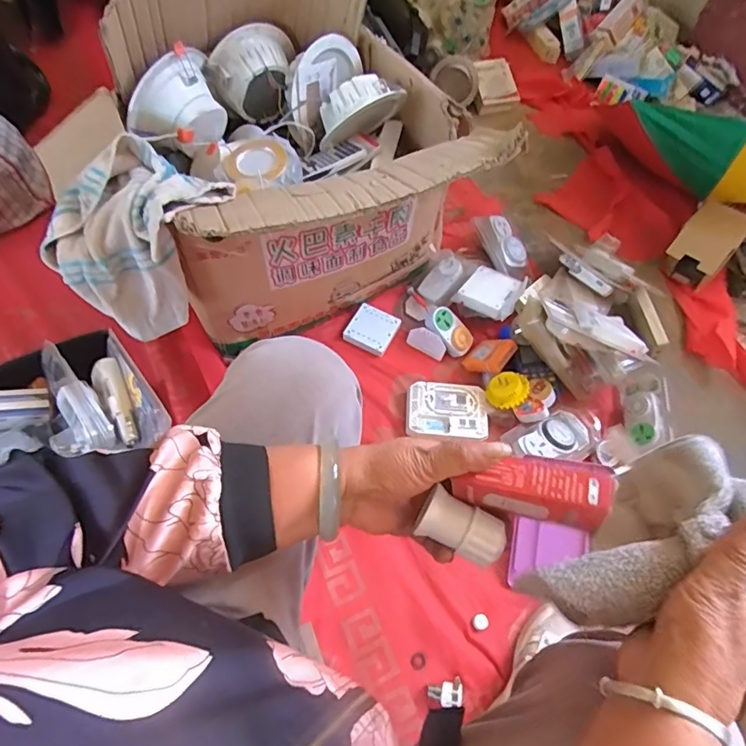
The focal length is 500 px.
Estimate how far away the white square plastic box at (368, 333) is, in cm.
96.6
